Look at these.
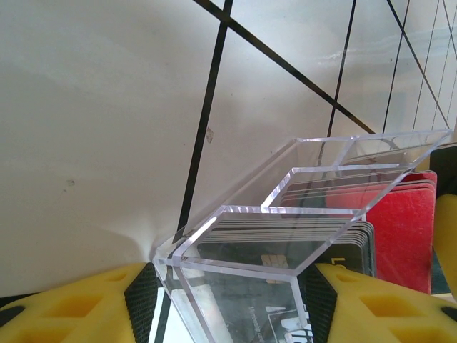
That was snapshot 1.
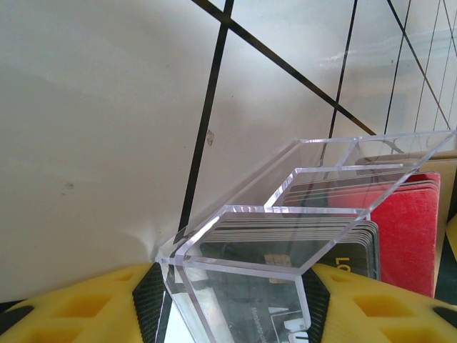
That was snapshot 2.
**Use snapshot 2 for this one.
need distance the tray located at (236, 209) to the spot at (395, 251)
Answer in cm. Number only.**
6.6

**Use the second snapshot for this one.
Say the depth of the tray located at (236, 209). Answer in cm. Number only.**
11.2

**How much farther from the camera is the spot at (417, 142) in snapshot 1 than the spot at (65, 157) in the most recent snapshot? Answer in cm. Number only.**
4.2

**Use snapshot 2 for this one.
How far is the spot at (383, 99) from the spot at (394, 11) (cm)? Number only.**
7.1

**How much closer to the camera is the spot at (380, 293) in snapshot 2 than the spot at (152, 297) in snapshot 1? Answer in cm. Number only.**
2.1

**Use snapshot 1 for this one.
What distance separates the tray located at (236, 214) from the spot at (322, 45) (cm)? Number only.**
11.1

